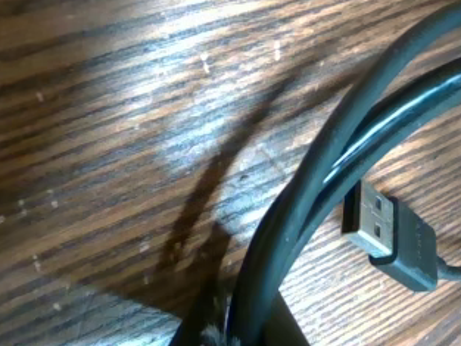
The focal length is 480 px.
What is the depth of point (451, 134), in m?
0.11
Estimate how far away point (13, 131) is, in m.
0.07
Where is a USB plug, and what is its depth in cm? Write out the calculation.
Pixel: (383, 226)
Edges: (374, 266), (411, 211)
Apparent span = sqrt((411 - 374)^2 + (266 - 211)^2) = 66 px
Physical span ≈ 1.5 cm
Depth = focal length * physical span / apparent span = 480 * 1.5 / 66 = 10.9 cm
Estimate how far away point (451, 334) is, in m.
0.15
